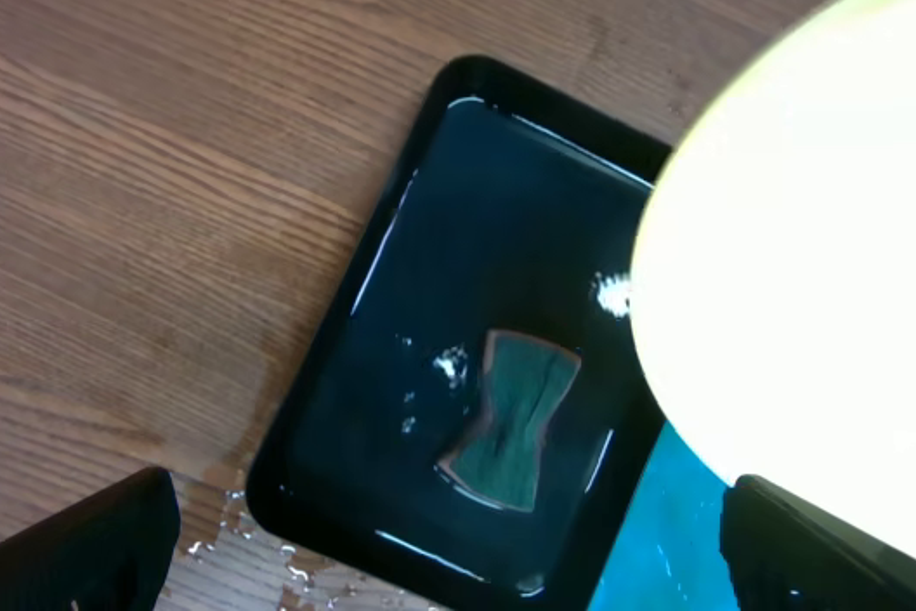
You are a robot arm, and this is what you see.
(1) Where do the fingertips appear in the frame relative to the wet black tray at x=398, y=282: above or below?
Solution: Below
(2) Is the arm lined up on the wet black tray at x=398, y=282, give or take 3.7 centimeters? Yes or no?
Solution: No
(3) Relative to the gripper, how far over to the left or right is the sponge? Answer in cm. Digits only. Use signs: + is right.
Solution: 3.0
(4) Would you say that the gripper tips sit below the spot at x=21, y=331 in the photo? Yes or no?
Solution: Yes
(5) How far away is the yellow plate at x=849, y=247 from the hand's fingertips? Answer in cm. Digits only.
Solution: 15.7
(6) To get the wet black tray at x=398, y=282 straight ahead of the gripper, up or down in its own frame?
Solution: down
